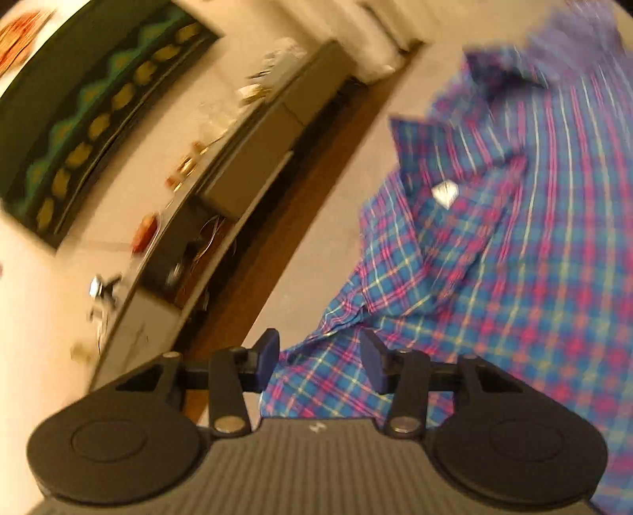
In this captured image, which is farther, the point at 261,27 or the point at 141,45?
the point at 261,27

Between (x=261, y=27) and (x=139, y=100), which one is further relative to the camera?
(x=261, y=27)

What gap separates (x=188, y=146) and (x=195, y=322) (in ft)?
2.781

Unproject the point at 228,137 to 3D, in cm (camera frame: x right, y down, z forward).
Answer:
(-36.8, -57.4, 113.8)

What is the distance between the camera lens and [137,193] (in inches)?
46.32

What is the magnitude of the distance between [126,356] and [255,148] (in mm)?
1030

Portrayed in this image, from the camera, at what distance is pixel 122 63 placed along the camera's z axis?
0.859 meters

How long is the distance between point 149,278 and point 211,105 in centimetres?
85.7

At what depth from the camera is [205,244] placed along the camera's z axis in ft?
4.088

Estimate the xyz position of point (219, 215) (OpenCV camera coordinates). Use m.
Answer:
(-0.407, -0.243, 1.204)

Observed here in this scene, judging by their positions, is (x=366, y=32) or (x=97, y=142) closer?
(x=97, y=142)

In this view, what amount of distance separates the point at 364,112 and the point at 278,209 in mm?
654

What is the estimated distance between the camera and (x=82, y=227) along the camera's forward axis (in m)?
1.047

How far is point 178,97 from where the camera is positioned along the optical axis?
1.145 metres

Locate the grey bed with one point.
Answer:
(336, 221)

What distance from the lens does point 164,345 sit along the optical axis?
1124mm

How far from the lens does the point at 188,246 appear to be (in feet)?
4.174

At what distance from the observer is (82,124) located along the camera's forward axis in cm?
85.6
